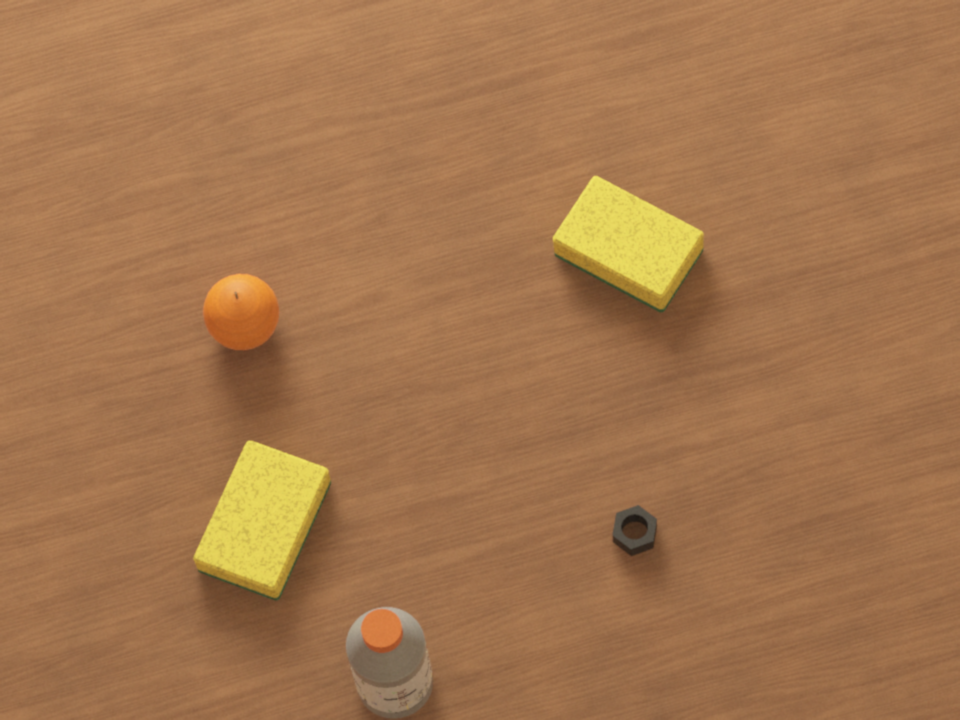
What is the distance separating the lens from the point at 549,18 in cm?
305.0

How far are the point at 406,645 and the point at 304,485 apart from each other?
7.75 inches

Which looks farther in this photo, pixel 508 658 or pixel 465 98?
pixel 465 98

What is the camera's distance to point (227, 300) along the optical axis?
2906 mm

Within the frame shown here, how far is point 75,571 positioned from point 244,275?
0.269 m

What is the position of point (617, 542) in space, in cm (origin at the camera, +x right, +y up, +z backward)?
(10.6, -14.1, -285.6)

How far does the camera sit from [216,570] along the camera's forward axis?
285.1 centimetres

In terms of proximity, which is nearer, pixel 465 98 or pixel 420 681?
pixel 420 681

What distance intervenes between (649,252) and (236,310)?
330 millimetres

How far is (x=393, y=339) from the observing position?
294.4 cm

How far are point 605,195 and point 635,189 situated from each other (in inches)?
1.76

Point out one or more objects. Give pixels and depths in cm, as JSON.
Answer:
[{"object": "bottle", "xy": [390, 662], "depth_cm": 272.9}]

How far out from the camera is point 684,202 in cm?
297.7

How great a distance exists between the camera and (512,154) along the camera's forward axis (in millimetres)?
3003

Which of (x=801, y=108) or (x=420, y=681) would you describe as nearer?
(x=420, y=681)

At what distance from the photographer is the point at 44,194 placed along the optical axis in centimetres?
301.3

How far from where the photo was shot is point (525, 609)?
9.345 feet

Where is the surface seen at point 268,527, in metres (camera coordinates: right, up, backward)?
(-0.164, -0.130, -2.858)
